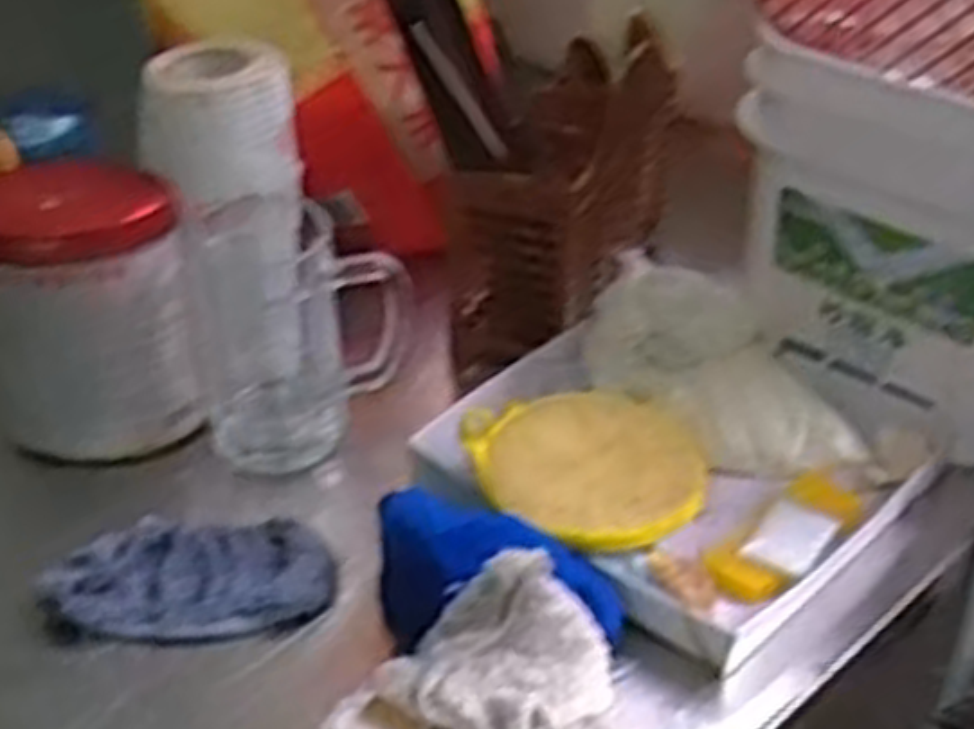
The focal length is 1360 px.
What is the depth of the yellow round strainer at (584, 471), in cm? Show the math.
Edge pixels: (471, 467), (710, 467)
Real size ≈ 12.0 cm
Apparent size = 710 − 471 = 239 px
Depth = focal length × real size / apparent size = 1360 × 12.0 / 239 = 68.3 cm
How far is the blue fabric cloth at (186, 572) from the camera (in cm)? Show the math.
Edge pixels: (35, 581), (338, 579)
Real size ≈ 15.4 cm
Apparent size = √((338 − 35)² + (581 − 579)²) = 303 px
Depth = focal length × real size / apparent size = 1360 × 15.4 / 303 = 69.1 cm
